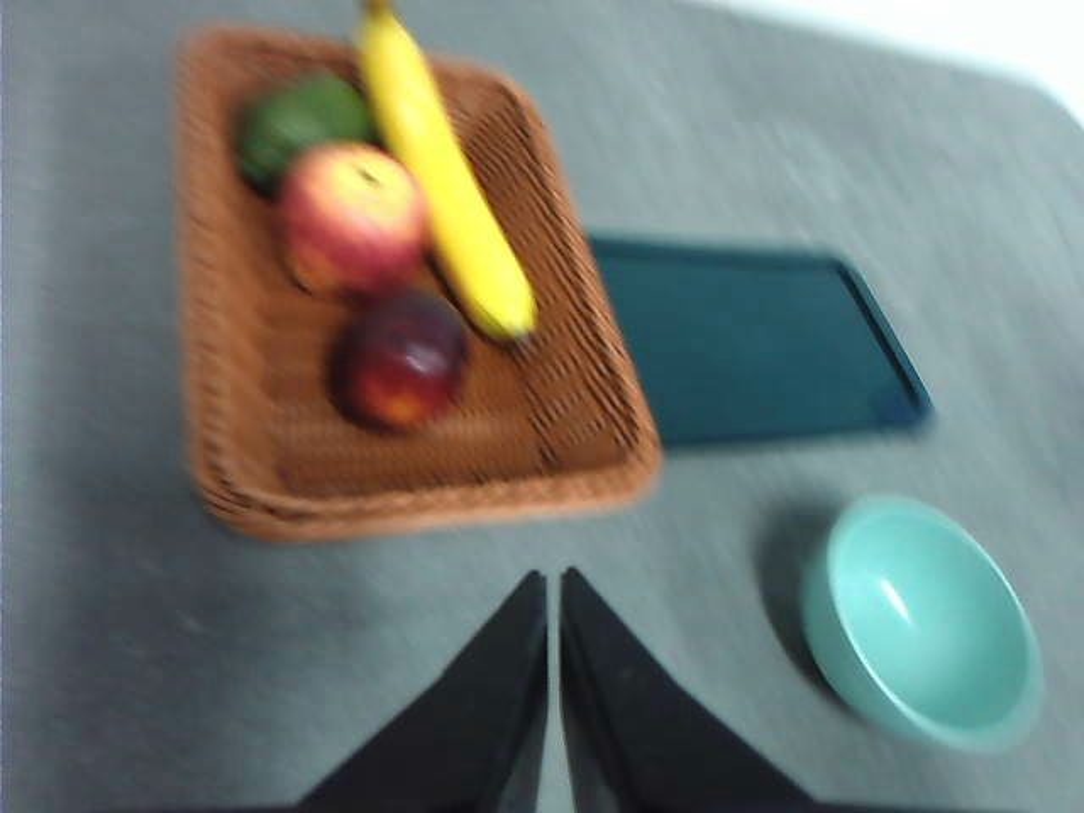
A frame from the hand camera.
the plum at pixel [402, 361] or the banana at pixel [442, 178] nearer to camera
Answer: The plum
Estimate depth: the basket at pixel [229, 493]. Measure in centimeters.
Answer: About 27.2 centimeters
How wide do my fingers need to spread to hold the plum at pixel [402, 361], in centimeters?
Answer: About 6.4 centimeters
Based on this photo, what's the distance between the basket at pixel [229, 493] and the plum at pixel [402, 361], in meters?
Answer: About 0.088 meters
